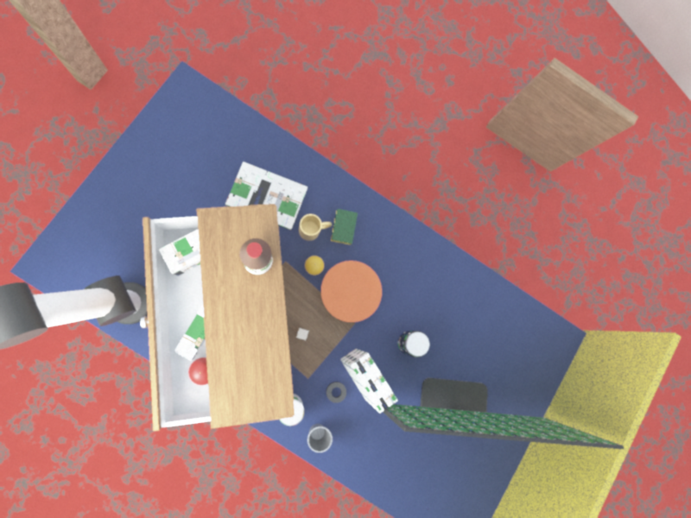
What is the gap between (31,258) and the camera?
1.357 metres

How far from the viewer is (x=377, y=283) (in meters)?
1.476

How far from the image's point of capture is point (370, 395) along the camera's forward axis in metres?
1.227

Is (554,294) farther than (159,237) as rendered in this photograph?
Yes

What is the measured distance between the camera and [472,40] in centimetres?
247.8

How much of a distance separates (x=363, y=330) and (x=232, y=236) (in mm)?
573

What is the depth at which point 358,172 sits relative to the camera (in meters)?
2.286

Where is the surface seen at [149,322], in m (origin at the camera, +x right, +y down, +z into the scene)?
(-0.446, 0.145, 1.042)

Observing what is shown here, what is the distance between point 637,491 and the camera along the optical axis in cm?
226.0

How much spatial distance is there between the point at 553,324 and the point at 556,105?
1021 millimetres

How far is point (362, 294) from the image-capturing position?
1.475 meters

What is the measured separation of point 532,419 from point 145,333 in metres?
1.188

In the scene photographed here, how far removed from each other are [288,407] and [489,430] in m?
0.490

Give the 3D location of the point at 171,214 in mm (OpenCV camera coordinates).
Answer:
(-545, -139, 1431)

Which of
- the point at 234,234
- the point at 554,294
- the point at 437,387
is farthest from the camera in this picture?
the point at 554,294

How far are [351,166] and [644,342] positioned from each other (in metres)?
1.463

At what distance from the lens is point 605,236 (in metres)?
2.426

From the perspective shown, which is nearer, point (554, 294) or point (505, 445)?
point (505, 445)

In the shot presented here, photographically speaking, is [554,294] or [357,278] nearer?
[357,278]

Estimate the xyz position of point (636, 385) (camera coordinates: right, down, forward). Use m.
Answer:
(0.786, 0.342, 1.236)

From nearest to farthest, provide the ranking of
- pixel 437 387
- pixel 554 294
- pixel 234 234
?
pixel 234 234, pixel 437 387, pixel 554 294

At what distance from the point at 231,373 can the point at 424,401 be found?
2.236 ft

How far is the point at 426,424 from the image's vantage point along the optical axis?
3.618 feet
